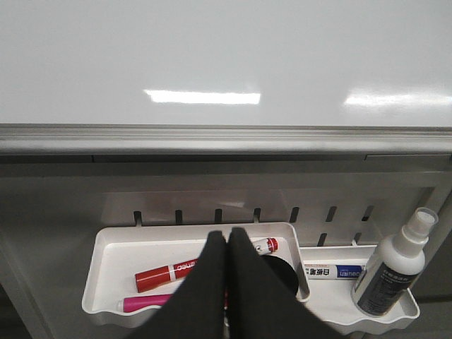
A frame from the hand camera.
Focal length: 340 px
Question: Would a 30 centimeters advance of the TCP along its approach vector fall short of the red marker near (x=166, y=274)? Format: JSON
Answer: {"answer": false}

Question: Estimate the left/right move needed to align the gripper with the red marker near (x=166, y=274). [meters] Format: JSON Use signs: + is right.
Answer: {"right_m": -0.06}

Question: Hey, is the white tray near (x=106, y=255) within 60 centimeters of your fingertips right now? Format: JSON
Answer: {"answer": true}

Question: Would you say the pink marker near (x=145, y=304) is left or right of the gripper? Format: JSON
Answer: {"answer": "left"}

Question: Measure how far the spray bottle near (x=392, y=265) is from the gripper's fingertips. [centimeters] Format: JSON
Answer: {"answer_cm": 25}

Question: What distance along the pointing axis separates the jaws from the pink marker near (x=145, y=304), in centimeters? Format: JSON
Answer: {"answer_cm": 14}

